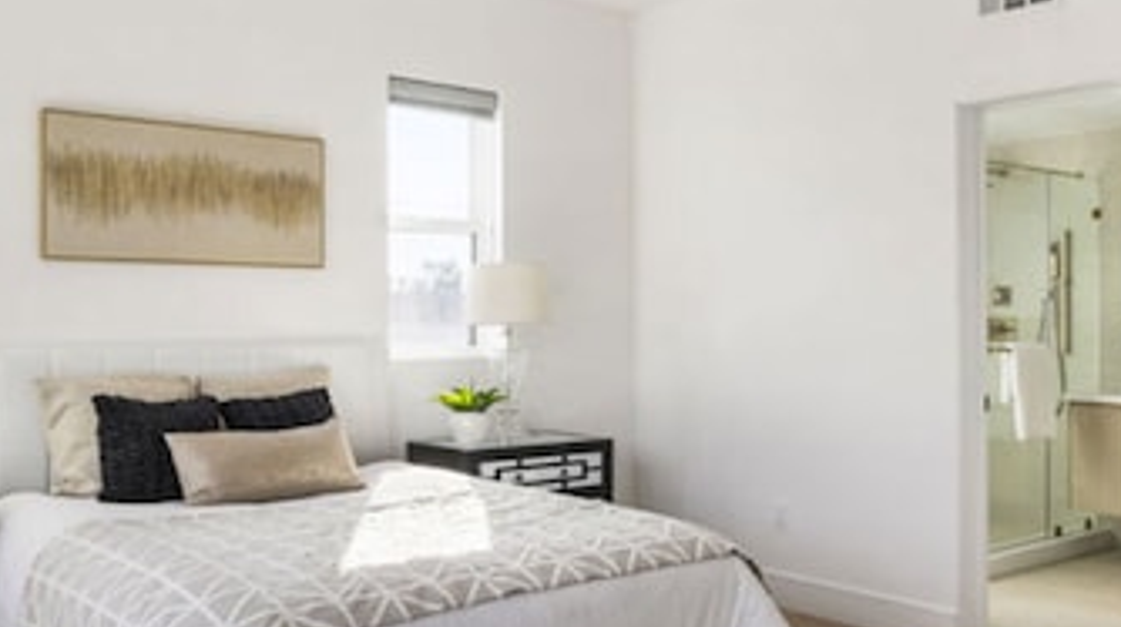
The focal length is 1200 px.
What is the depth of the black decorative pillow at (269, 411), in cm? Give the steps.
Opposite edges: (221, 418), (333, 404)
True size ~ 39.8 cm
Apparent size = sqrt((333 - 221)**2 + (418 - 404)**2) = 113 px
Depth = focal length * true size / apparent size = 1200 * 39.8 / 113 = 422.7 cm
